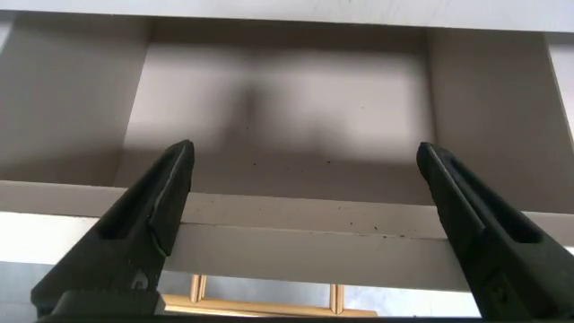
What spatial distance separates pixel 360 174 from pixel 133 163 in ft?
0.74

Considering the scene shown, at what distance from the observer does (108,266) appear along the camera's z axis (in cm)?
6.6

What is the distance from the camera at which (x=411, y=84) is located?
0.32 meters

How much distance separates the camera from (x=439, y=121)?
293mm

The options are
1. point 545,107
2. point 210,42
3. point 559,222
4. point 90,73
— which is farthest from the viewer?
point 210,42

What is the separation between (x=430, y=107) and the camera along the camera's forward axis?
0.31 metres

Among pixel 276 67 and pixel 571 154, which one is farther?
pixel 276 67

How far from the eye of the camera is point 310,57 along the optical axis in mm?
328

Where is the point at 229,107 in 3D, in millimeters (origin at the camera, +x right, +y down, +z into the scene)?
(-60, -57, 314)

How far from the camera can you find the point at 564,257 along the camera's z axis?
0.233 ft

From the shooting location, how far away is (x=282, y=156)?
0.30 meters

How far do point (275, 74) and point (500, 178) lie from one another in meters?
0.23

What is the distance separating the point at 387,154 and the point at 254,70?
17.0 centimetres

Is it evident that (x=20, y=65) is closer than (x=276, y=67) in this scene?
Yes

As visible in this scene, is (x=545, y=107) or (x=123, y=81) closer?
(x=545, y=107)

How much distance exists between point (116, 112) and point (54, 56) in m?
0.08

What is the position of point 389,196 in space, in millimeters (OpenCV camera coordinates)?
(102, 35, 286)

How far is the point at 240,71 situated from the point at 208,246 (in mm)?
252

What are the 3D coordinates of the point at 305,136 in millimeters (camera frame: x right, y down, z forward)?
(21, -25, 305)

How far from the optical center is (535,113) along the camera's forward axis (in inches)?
6.73

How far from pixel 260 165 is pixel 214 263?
19.1 centimetres

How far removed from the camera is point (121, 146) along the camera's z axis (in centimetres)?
29.1

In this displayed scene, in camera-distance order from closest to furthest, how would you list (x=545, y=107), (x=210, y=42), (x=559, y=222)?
(x=559, y=222), (x=545, y=107), (x=210, y=42)
